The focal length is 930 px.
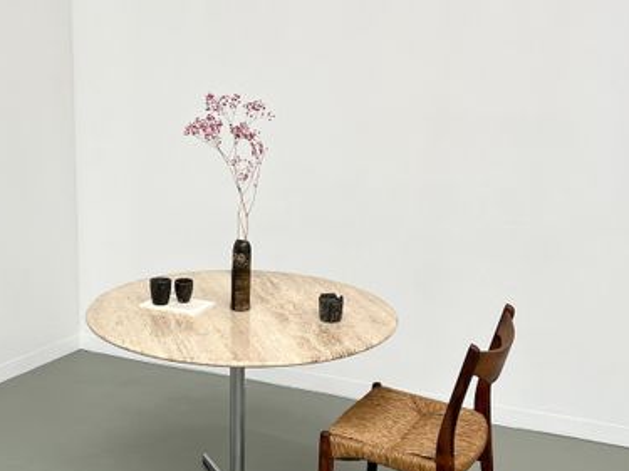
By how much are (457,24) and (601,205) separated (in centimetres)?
97

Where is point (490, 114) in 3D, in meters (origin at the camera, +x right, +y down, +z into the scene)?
(0.74, -0.51, 4.09)

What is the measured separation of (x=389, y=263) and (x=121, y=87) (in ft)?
5.49

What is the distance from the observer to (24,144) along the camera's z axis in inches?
180

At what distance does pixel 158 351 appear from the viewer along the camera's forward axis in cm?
268

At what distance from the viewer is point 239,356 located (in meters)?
2.65

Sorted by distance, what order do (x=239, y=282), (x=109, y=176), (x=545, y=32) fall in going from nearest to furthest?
(x=239, y=282) → (x=545, y=32) → (x=109, y=176)

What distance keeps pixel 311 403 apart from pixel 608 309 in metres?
1.36

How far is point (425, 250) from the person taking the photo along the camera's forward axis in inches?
168

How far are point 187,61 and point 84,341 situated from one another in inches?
64.8

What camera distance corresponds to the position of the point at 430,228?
13.9ft

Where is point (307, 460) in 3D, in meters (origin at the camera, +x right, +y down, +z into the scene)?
(-0.03, 0.91, 3.72)

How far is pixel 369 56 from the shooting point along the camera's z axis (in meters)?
4.26

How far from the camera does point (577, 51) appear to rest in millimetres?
3931

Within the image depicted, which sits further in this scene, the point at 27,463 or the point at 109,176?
the point at 109,176

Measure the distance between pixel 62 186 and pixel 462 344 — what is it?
2.22 m

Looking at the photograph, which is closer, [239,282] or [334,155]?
[239,282]

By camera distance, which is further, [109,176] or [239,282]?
[109,176]

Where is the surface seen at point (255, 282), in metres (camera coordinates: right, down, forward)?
(-0.23, 0.18, 3.53)

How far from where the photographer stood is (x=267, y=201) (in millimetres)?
4525

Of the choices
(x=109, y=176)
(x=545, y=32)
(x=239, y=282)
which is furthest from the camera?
(x=109, y=176)

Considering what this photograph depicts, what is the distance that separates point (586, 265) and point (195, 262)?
1.87 metres

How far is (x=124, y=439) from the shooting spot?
150 inches
